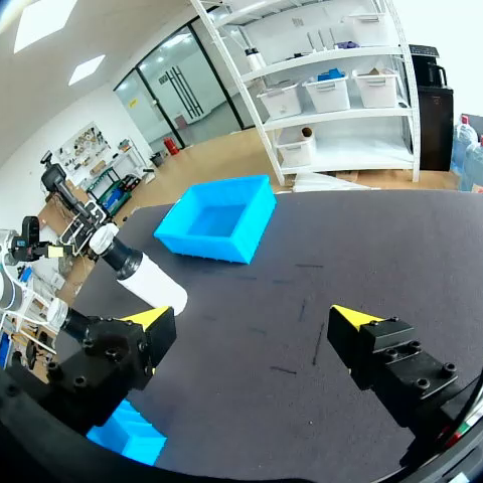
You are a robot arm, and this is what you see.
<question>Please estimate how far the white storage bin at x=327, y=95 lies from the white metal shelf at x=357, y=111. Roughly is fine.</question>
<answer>About 21 cm.</answer>
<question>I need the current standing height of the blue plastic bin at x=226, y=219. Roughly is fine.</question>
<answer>About 7 cm.</answer>
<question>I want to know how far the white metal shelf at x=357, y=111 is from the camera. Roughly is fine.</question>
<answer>About 105 cm.</answer>
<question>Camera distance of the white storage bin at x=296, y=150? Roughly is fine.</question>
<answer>About 148 cm.</answer>
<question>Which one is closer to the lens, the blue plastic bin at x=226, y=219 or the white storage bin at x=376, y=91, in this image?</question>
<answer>The blue plastic bin.</answer>
